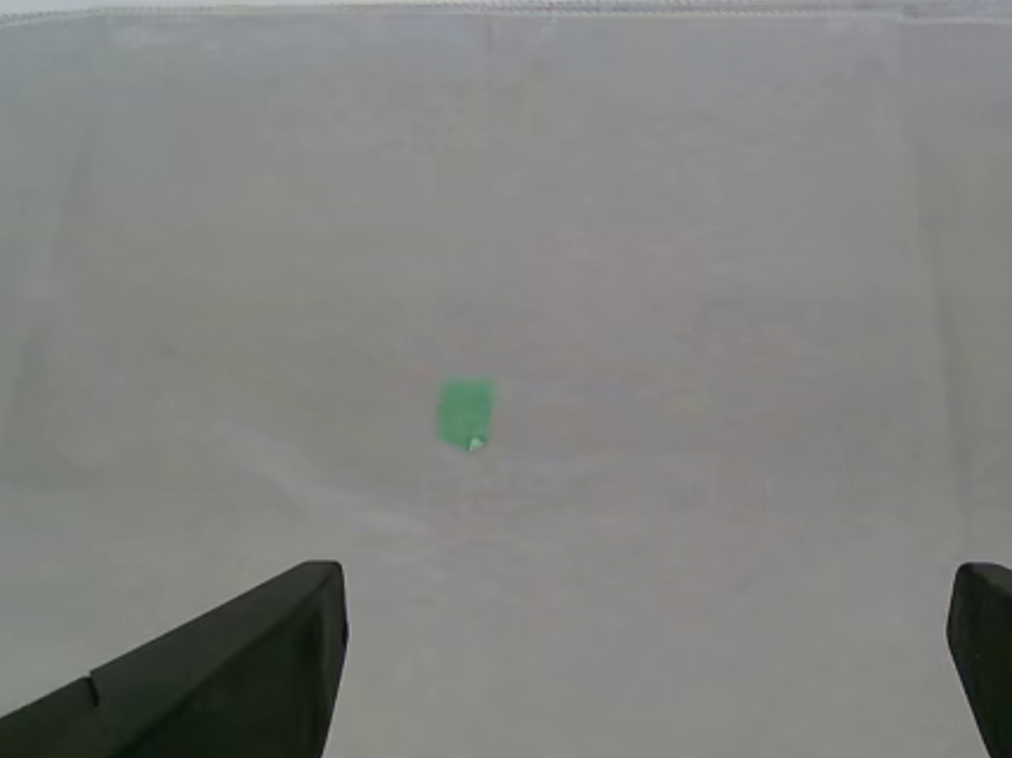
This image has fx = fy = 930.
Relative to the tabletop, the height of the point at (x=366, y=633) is 0.00 meters.
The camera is 0.30 meters above the tabletop.
